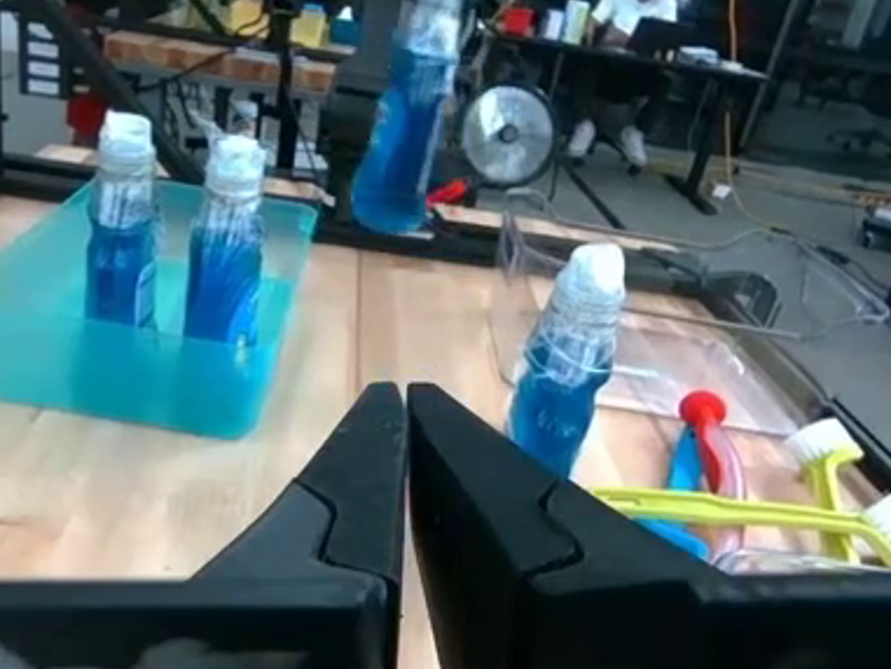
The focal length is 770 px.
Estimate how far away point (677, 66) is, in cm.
392.7
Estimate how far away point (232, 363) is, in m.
0.423
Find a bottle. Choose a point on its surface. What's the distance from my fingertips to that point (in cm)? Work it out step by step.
Where the fingertips would meet: at (422, 429), depth ≈ 10.9 cm
Bottle: at (571, 342), depth ≈ 33.3 cm
Forward = object depth - fingertip depth = 33.3 - 10.9 = 22.4 cm
Right of the fingertips ≈ 8.7 cm
Down from the fingertips ≈ 0.0 cm
Straight-line distance = √(forward² + right² + down²) = √(22.4² + 8.7² + 0.0²) = 24.0 cm
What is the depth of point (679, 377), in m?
0.600
